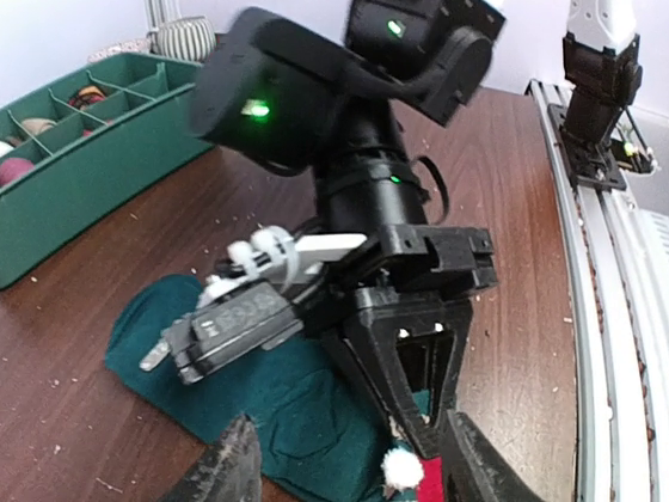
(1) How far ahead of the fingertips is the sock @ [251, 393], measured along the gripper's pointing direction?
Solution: 84 mm
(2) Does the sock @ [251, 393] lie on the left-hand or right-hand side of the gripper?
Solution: Left
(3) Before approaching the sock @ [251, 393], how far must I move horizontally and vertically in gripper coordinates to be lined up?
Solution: 54 mm left, 84 mm down
